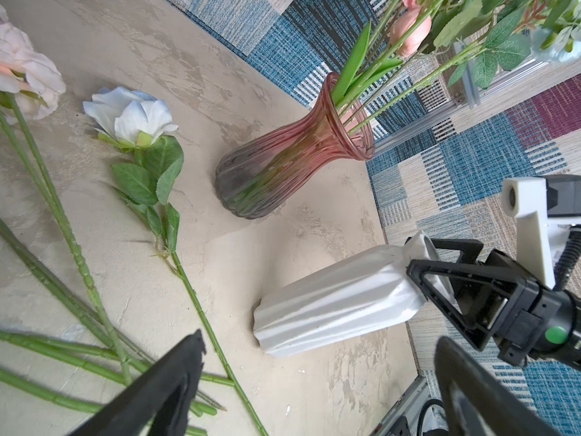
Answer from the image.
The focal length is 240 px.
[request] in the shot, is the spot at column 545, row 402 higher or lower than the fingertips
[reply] Lower
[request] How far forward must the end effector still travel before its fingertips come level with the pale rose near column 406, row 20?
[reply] About 22.6 centimeters
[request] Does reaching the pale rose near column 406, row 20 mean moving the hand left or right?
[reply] Right
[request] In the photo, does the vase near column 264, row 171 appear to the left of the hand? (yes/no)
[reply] Yes
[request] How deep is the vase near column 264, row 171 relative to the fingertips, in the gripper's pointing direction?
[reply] About 24.1 centimeters
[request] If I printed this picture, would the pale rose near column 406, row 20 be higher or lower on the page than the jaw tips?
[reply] Higher
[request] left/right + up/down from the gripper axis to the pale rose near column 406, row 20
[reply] 8.9 centimeters to the right and 13.6 centimeters up
